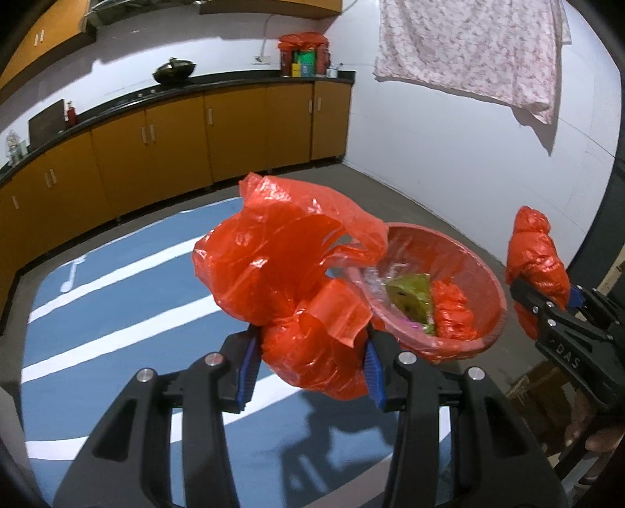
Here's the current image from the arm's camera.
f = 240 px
Is the crumpled red plastic bag near <289, 281> or is the point at <183, 173> the farther one from the camera?
The point at <183, 173>

Please tell me the depth of the point at <355, 104> as seen from the camera. Report lengths in cm.
Approx. 165.9 centimeters

Let me know the depth of the green wrapper near <410, 294>. Report lengths in cm.
Approx. 35.5 centimeters

Is the distance from the camera to the red basin near <490, 296> smaller than the distance from the camera to the point at <404, 68>? Return a boolean.
True

Where along the depth axis is the point at <417, 301>, counting from the camera, in cm?
Approx. 35.1 centimeters

If you stretched a string from the green wrapper near <410, 294> straight to the red basin near <490, 296>, how long would it be, in cm?
Approx. 15.0 centimeters

Tell me if the point at <174, 433> is farther away than the point at <423, 232>. Return a boolean.
False

